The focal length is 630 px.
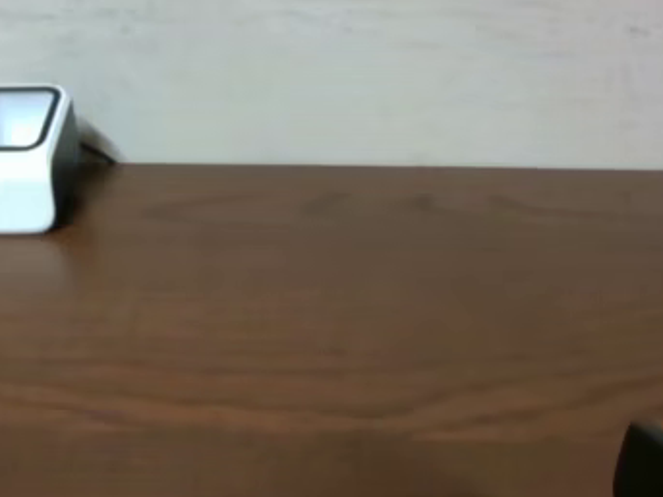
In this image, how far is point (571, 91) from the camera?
1.917 ft

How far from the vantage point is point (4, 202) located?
0.461 m

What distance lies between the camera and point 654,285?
17.96 inches

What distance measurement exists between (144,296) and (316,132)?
0.824 feet

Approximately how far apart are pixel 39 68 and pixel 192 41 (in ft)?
0.469

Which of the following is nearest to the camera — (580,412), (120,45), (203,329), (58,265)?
(580,412)

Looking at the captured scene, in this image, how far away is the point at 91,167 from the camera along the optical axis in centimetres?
60.6

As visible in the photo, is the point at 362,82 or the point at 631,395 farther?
the point at 362,82

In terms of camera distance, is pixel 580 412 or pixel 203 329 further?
pixel 203 329

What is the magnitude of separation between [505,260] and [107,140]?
1.242 feet

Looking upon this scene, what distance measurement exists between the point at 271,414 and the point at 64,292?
0.611ft

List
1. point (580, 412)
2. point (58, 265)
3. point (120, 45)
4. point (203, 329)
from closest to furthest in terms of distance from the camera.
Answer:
point (580, 412) < point (203, 329) < point (58, 265) < point (120, 45)

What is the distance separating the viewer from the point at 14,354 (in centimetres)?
36.3

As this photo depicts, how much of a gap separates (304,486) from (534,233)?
0.312 metres

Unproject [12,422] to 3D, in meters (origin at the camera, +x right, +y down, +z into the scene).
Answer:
(-0.169, 0.092, 0.317)

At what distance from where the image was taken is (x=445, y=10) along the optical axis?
54.2 centimetres

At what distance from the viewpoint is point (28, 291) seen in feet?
1.384

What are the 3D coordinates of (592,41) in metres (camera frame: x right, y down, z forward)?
(0.224, -0.179, 0.561)

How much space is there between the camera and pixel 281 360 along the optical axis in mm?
370

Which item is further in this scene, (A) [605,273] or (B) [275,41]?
(B) [275,41]

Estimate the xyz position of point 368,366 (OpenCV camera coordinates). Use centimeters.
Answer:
(2.1, 6.9, 36.8)

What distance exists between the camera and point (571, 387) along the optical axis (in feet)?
1.186

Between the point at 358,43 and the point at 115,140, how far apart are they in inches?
9.65
